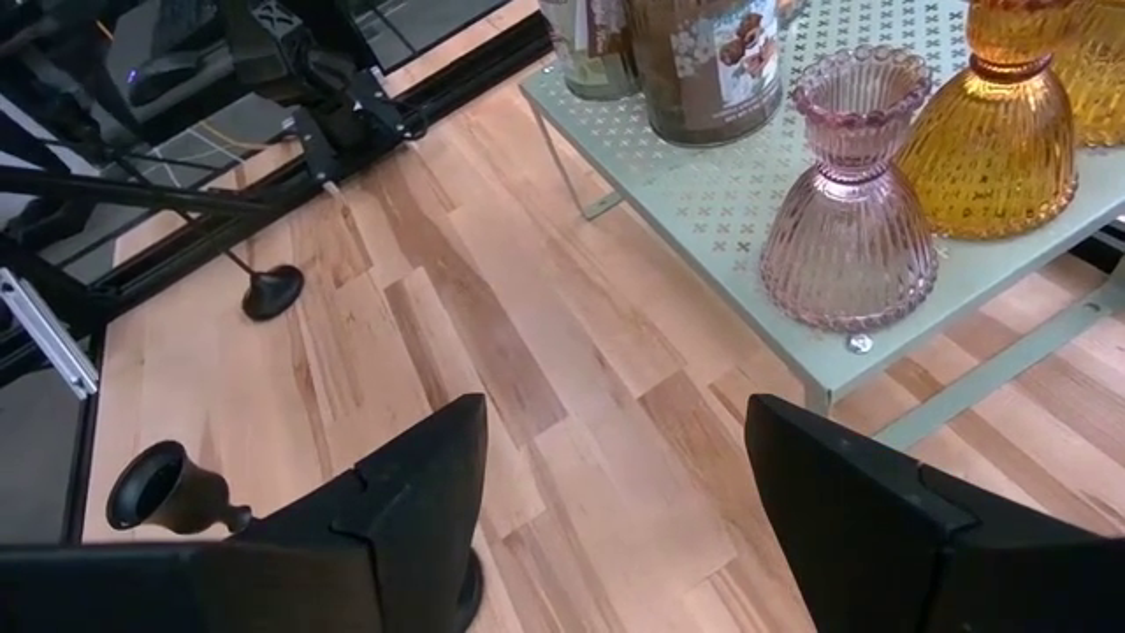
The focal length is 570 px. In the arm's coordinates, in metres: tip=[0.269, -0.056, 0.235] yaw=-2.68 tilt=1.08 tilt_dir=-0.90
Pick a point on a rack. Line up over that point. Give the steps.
Rack: at (730, 225)
Where the gripper would land: below the picture
Gap right in the picture ≈ 0.029 m
Gap up in the picture ≈ 0.152 m
Picture right, in the arm's axes = (cos(yaw), sin(yaw)) = (cos(-2.68), sin(-2.68)) = (-0.895, -0.445)
Picture up, in the arm's axes = (-sin(yaw), cos(yaw)) = (0.445, -0.895)
Move = gap right * picture right + gap up * picture up = 0.029 * (-0.895, -0.445) + 0.152 * (0.445, -0.895) = (0.042, -0.149) m
New position = tip + move = (0.269, -0.056) + (0.042, -0.149) = (0.311, -0.205) m
Length of the move = sqrt(0.042^2 + (-0.149)^2) = 0.155 m
Lined up before moving (within 0.02 m)? 0.155 >= 0.02, so no
